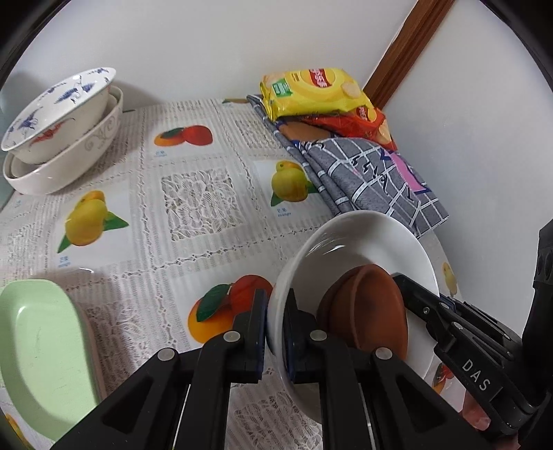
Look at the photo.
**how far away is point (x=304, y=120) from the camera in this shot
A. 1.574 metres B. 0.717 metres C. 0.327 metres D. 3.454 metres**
C. 0.327 metres

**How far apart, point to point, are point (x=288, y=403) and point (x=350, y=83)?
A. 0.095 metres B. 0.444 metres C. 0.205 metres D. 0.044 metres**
B. 0.444 metres

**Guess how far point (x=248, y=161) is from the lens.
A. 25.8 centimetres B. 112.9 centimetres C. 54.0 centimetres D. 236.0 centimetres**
A. 25.8 centimetres

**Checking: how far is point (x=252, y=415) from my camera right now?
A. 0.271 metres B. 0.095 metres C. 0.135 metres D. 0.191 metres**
C. 0.135 metres

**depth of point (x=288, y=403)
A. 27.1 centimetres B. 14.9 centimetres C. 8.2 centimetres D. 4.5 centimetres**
B. 14.9 centimetres

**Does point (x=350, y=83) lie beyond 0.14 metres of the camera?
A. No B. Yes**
B. Yes

